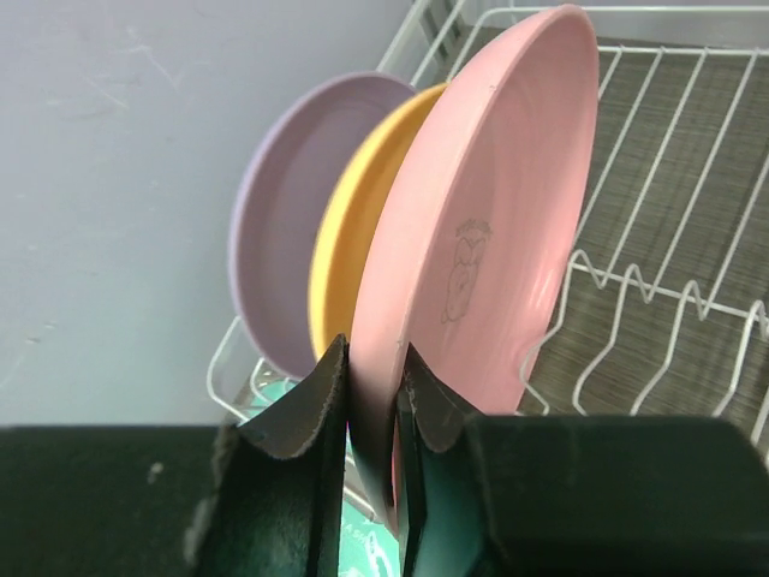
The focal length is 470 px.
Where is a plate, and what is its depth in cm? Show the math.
Pixel: (300, 161)
Opposite edges: (253, 340), (350, 75)
Size in pixels = √((350 - 253)² + (340 - 75)²) = 282 px
Actual size ≈ 15.3 cm
Distance = focal length × actual size / size in pixels = 470 × 15.3 / 282 = 25.5 cm
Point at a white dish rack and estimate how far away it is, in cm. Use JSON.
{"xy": [661, 327], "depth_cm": 30.5}
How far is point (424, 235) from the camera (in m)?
0.104
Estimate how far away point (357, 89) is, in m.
0.266
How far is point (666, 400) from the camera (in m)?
0.289
